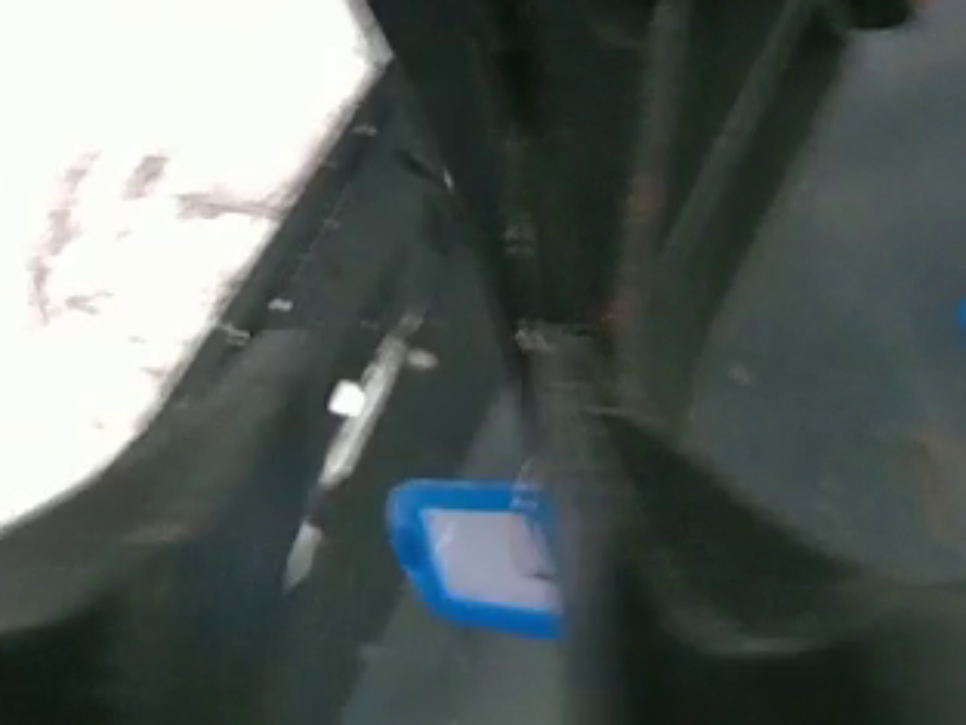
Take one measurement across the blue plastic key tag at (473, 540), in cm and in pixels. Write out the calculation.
Actual span ≈ 1.9 cm
Endpoints: (473, 482), (473, 624)
Apparent span = 624 − 482 = 142 px
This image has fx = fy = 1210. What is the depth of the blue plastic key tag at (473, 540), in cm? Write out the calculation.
Distance = focal length × actual span ÷ apparent span = 1210 × 1.9 ÷ 142 = 16.2 cm
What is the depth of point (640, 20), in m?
0.126
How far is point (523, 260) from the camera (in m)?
0.148
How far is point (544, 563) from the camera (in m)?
0.159
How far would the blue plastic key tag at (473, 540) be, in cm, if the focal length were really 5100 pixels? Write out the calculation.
Distance = focal length × actual span ÷ apparent span = 5100 × 1.9 ÷ 142 = 68.2 cm
